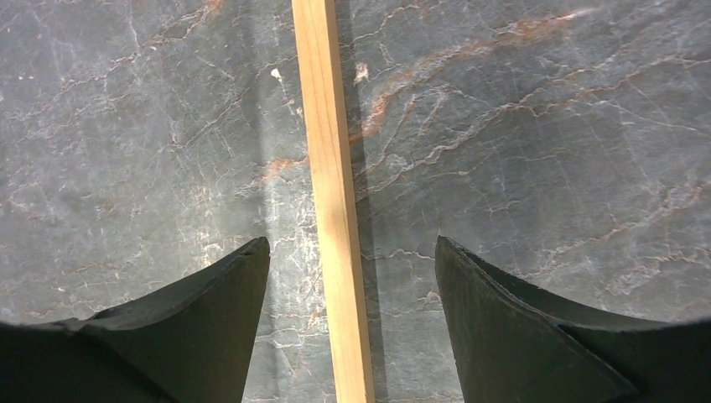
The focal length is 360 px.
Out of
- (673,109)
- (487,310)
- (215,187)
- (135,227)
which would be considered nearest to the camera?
(487,310)

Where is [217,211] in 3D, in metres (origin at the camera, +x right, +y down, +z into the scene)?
(-0.082, 0.005, 0.217)

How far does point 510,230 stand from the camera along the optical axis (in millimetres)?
168

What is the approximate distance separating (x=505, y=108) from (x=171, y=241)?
20.8 centimetres

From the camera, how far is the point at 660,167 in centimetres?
14.8

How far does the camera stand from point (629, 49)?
0.146 m

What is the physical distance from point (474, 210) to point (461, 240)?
0.016 meters

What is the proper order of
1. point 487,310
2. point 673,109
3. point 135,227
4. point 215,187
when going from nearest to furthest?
1. point 487,310
2. point 673,109
3. point 215,187
4. point 135,227

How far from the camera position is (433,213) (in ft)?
0.584

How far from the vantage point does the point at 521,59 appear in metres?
0.158

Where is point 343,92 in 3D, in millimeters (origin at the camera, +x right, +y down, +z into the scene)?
(-5, -56, 183)

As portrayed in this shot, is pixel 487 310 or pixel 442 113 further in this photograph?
pixel 442 113

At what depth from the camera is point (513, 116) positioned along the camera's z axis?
0.532 feet

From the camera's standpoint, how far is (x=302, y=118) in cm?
19.3

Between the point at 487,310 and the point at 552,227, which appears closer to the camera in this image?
the point at 487,310

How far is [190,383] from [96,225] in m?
0.222

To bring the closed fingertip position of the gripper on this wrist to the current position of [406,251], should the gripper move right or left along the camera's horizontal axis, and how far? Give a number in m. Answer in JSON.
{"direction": "right", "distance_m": 0.028}

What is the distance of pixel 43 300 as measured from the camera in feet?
0.905

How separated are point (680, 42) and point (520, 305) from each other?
13.9 centimetres

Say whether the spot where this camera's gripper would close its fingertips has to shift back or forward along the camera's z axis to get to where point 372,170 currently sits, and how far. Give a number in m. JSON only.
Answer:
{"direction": "forward", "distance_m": 0.035}

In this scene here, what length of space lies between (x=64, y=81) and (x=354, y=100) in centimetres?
20.6

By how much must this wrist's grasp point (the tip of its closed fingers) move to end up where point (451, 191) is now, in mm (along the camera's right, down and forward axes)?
(48, -23, 25)

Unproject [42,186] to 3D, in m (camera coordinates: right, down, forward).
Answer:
(-0.226, -0.012, 0.261)

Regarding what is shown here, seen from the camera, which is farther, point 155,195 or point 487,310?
point 155,195

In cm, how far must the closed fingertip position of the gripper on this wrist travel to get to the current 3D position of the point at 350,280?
4.4

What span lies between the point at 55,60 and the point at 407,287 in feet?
0.896

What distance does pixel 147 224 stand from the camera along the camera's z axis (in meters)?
0.235
